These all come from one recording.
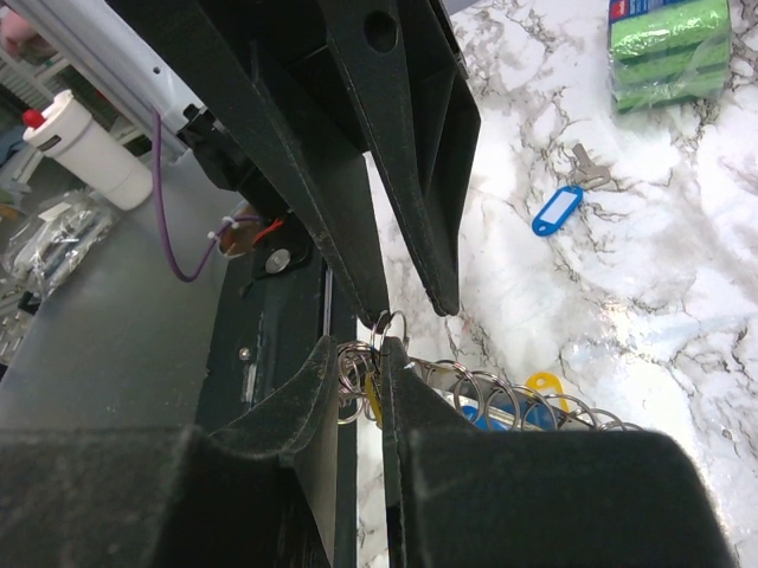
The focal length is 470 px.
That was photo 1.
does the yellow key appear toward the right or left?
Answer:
right
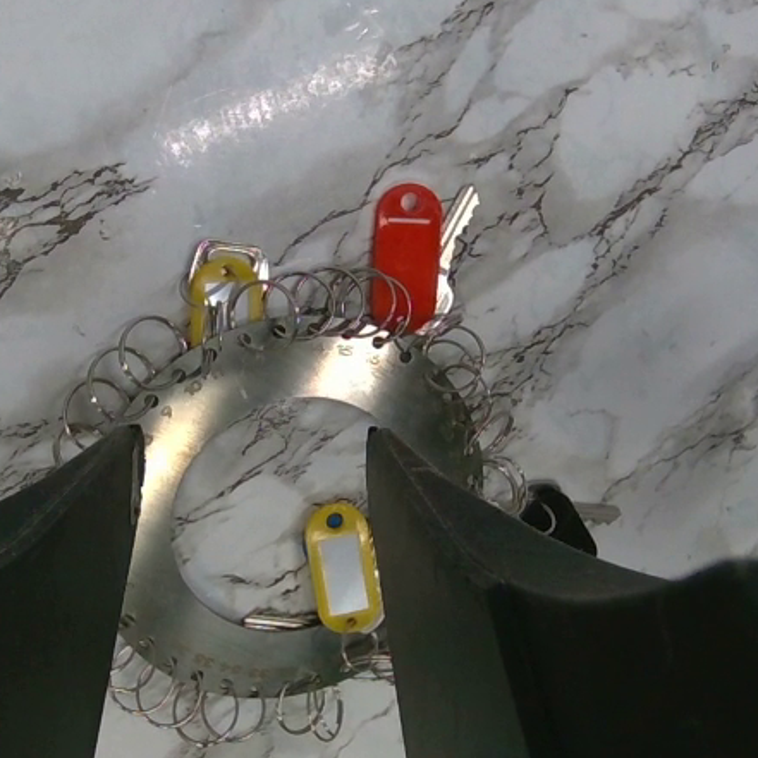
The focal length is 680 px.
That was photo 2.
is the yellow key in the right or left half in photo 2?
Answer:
left
